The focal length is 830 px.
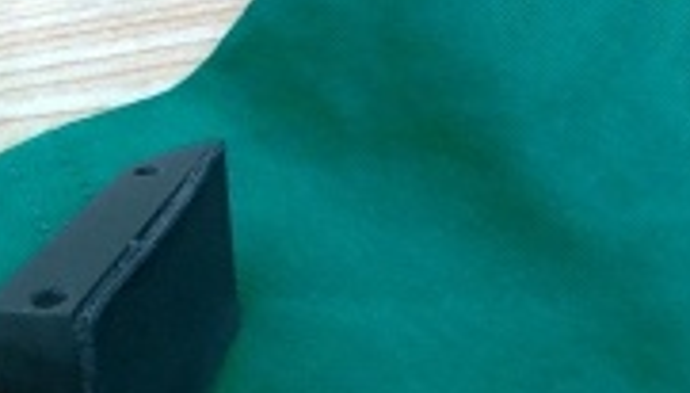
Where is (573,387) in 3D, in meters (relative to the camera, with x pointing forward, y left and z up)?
(0.084, -0.024, -0.020)

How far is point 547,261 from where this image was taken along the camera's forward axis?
0.295 feet

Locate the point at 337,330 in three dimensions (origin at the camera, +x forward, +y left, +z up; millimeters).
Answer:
(91, 0, -14)

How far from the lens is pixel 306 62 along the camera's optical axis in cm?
10.3

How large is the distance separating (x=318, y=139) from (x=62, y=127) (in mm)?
40

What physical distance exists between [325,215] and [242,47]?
2.6 centimetres

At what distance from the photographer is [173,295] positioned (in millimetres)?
77

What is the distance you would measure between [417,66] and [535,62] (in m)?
0.014

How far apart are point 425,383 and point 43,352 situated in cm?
3.9

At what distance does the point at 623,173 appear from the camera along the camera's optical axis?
91mm

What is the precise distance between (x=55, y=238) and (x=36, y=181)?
3.4 cm

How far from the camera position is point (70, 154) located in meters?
0.106

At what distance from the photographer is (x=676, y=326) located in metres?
0.084

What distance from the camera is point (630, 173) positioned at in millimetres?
91

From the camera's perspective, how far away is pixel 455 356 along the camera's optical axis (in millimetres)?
88

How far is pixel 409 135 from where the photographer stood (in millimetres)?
98

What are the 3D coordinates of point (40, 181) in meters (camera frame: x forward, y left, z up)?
(0.105, 0.036, 0.002)

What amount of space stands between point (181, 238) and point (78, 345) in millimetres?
17
